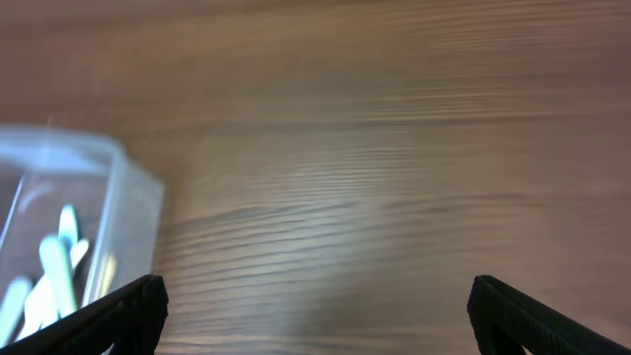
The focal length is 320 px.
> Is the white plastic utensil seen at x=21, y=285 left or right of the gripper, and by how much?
To line the gripper up with the white plastic utensil seen at x=21, y=285, it needs to move 11.7 in left.
